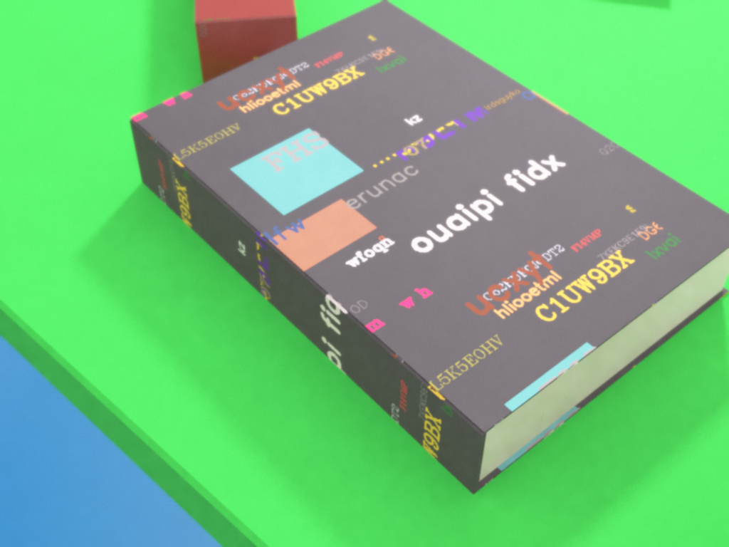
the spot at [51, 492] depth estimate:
1132 mm.
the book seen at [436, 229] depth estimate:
373 mm.
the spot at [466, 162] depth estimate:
399 mm.
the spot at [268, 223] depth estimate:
375 mm.
